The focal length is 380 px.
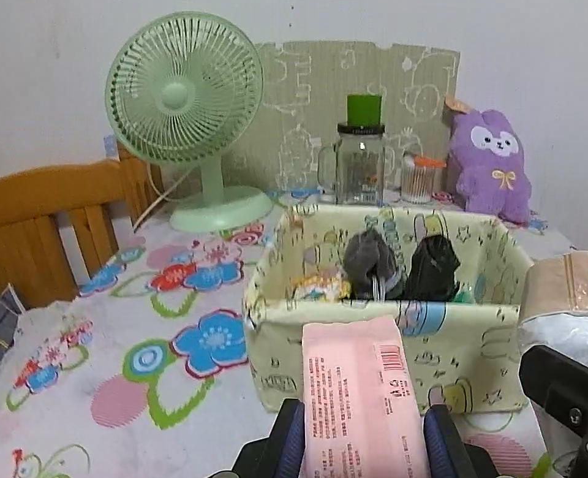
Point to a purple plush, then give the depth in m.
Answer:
(490, 162), 0.550 m

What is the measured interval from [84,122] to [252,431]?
2.348 ft

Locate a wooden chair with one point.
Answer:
[22, 229]

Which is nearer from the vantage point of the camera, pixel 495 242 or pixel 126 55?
pixel 495 242

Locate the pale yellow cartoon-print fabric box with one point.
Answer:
[481,339]

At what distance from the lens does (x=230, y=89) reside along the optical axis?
45.1cm

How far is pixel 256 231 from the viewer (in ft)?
1.81

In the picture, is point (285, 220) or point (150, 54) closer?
point (285, 220)

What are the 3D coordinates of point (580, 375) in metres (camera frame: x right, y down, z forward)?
(0.077, 0.034, 0.075)

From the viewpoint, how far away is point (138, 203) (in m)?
0.70

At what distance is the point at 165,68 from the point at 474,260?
423 millimetres

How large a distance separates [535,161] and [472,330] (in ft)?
2.10

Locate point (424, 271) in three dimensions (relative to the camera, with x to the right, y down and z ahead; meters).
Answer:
(0.094, 0.023, 0.262)

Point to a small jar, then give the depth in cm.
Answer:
(417, 180), 61.5 cm

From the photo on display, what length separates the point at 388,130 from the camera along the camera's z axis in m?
0.67

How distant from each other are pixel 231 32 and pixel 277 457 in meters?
0.47

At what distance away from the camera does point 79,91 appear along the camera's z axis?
651 mm

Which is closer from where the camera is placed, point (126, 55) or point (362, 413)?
point (362, 413)

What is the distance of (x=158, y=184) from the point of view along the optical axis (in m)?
0.71

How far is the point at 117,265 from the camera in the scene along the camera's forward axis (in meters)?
0.50

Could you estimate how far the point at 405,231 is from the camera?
32.8cm

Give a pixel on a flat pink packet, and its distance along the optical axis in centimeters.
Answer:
(359,413), 10.9 centimeters

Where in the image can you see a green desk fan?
(187, 131)
